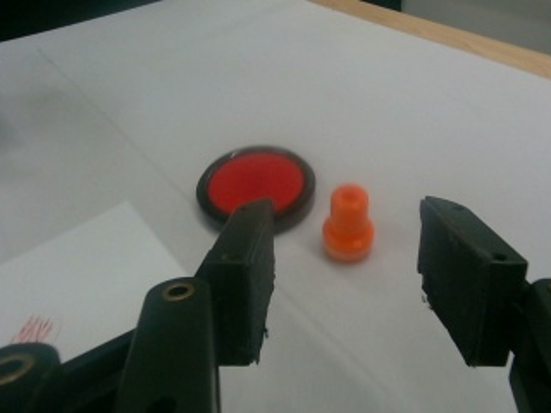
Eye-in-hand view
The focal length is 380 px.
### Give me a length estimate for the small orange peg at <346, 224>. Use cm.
4.0

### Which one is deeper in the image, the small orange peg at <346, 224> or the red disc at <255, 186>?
red disc

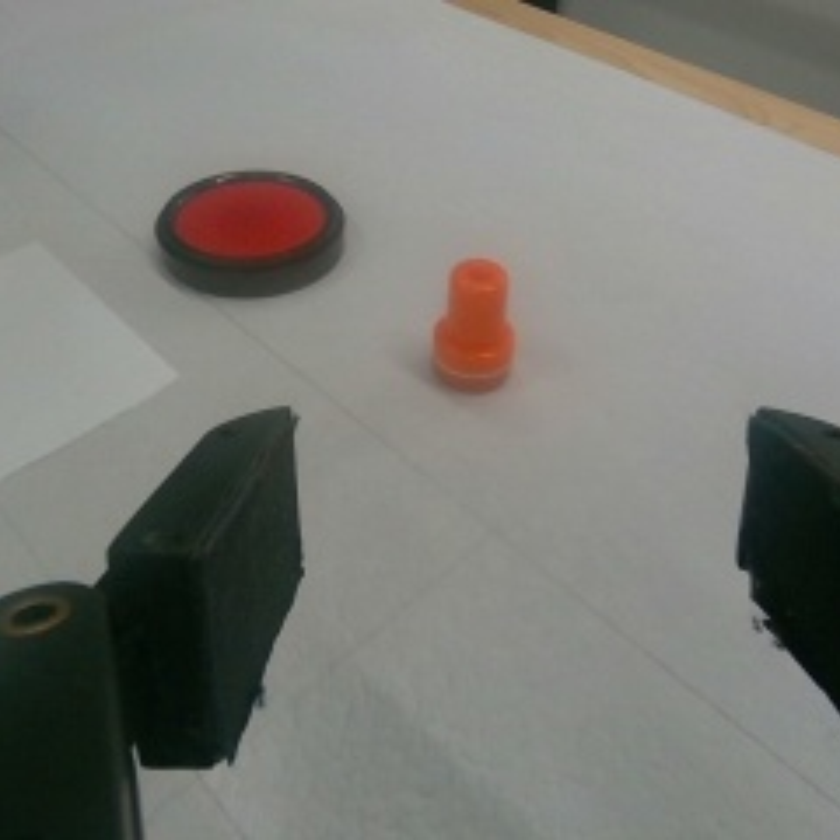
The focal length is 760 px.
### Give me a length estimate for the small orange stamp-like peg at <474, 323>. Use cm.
4.0

